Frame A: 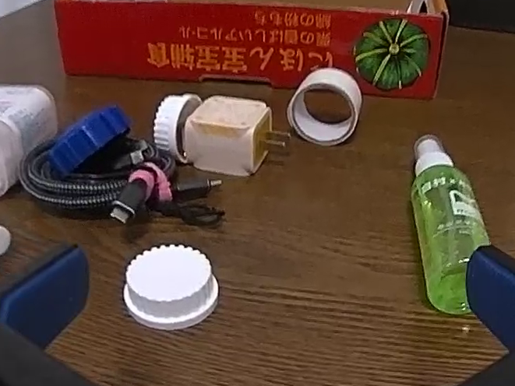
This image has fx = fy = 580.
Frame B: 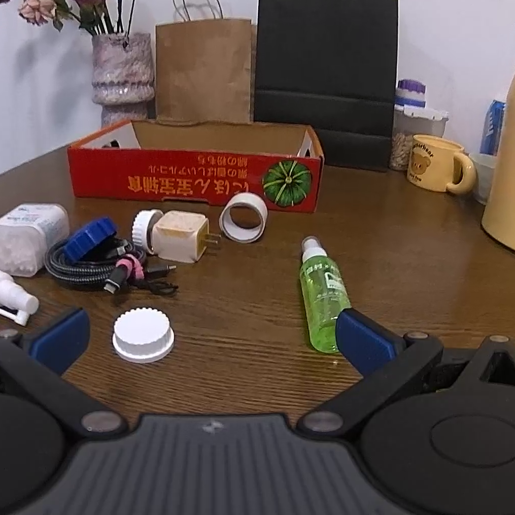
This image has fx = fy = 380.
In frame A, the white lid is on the left.
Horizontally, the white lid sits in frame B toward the left.
